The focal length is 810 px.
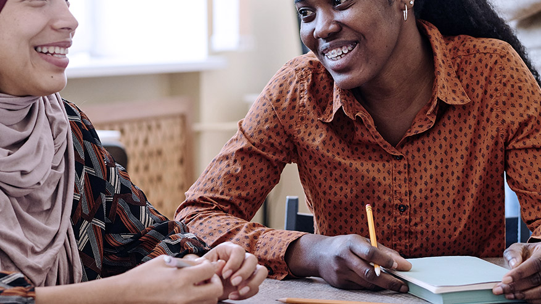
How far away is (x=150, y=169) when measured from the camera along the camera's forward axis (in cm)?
341

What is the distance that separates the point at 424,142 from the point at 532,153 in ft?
0.63

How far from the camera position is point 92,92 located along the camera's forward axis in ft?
10.1

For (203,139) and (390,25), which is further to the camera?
(203,139)

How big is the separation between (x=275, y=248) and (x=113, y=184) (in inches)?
11.8

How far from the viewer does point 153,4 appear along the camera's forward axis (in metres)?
3.55

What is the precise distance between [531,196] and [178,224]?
620 mm

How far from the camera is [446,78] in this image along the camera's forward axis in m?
1.48

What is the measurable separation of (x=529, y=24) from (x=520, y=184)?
1042 millimetres

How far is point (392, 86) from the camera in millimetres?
1518

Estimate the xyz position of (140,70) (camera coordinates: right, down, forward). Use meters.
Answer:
(-0.51, -0.32, 3.20)

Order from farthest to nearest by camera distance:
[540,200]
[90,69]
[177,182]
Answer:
[177,182], [90,69], [540,200]

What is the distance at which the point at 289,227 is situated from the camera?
1.66 meters

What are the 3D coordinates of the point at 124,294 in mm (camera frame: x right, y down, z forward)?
(-182, 178, 1017)

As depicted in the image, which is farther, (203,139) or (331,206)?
(203,139)

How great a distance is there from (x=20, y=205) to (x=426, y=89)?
29.6 inches

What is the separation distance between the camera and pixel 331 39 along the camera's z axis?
145cm

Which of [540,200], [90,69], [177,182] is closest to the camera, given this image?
[540,200]

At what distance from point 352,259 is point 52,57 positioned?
0.55 m

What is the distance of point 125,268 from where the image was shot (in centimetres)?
136

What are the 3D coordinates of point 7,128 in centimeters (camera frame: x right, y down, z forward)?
(-40, -4, 122)

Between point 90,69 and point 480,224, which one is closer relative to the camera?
point 480,224

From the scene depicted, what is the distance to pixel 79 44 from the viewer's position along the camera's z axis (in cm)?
330
